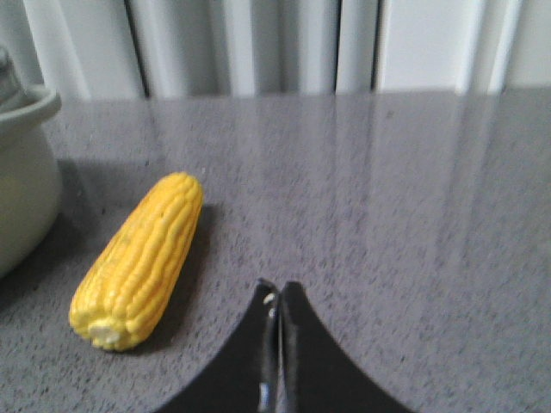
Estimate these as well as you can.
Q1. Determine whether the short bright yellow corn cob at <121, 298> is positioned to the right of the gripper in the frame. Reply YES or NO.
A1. NO

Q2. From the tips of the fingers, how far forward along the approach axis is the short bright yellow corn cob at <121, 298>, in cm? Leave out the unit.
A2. 9.7

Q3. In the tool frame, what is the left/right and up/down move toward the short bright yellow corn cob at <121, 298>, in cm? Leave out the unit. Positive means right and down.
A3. -8.4, 6.0

